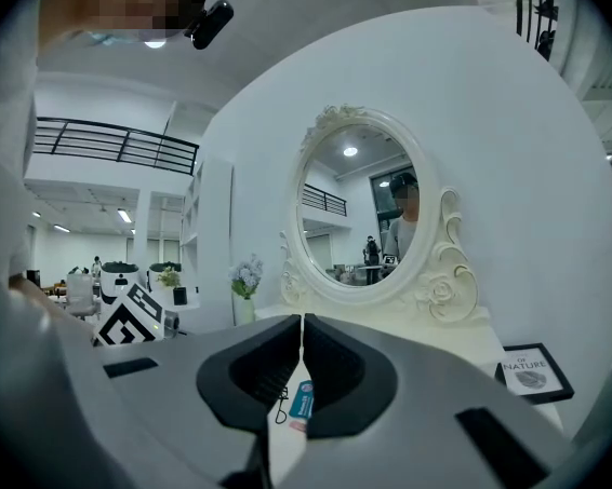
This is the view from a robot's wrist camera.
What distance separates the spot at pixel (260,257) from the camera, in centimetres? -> 88.0 cm.
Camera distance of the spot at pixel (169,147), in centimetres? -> 270.0 cm.
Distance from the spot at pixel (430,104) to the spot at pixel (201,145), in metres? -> 3.978 m.
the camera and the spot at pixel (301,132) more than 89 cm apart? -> No.
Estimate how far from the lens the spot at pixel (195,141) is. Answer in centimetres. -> 315.1 cm.
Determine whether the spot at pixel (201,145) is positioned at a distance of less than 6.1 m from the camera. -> Yes.
